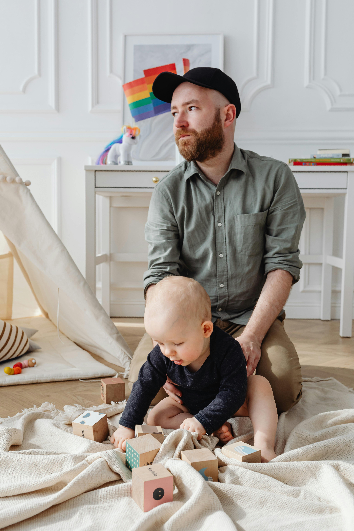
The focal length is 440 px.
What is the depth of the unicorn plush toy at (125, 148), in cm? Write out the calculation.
Endpoints: (127, 125), (118, 164)
Physical span ≈ 19.6 cm
Span in the image = √((127 - 118)² + (164 - 125)²) = 40 px
Depth = focal length · physical span / span in the image = 440 · 19.6 / 40 = 215.6 cm
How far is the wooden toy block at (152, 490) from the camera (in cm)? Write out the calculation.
Endpoints: (148, 465), (148, 511)
Physical span ≈ 7.6 cm
Span in the image = 511 - 465 = 46 px
Depth = focal length · physical span / span in the image = 440 · 7.6 / 46 = 72.7 cm
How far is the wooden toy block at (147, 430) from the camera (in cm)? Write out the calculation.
Endpoints: (135, 428), (163, 435)
Physical span ≈ 6.1 cm
Span in the image = √((163 - 135)² + (435 - 428)²) = 29 px
Depth = focal length · physical span / span in the image = 440 · 6.1 / 29 = 92.6 cm
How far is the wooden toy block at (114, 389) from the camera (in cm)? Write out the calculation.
Endpoints: (109, 378), (109, 403)
Physical span ≈ 7.4 cm
Span in the image = 403 - 378 = 25 px
Depth = focal length · physical span / span in the image = 440 · 7.4 / 25 = 130.2 cm
